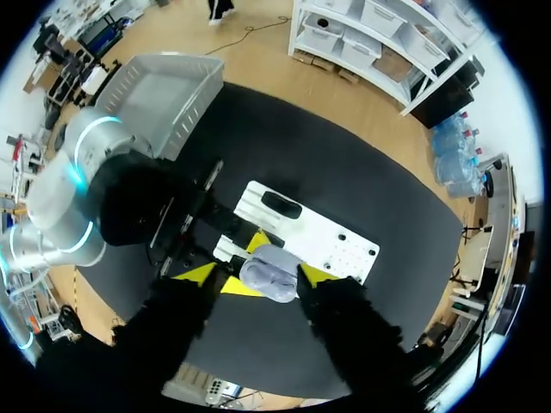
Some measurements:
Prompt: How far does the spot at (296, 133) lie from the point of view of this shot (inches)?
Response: 14 inches

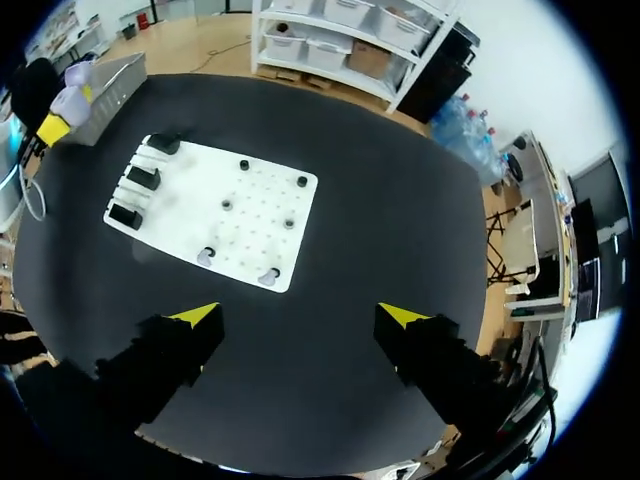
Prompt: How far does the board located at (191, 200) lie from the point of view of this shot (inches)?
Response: 10 inches

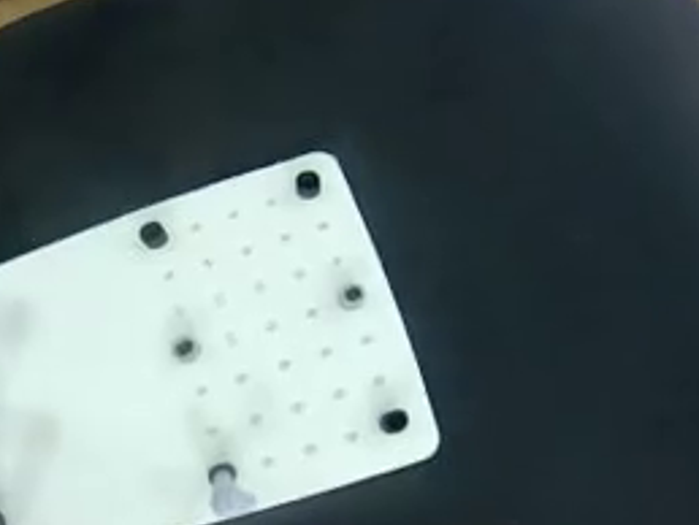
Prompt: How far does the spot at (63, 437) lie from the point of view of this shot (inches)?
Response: 9 inches

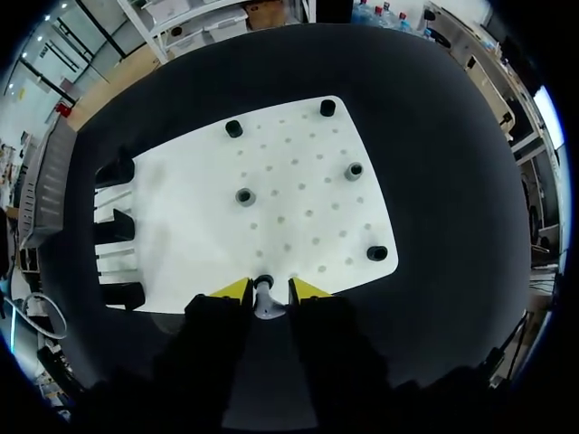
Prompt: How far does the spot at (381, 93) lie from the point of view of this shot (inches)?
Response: 6 inches

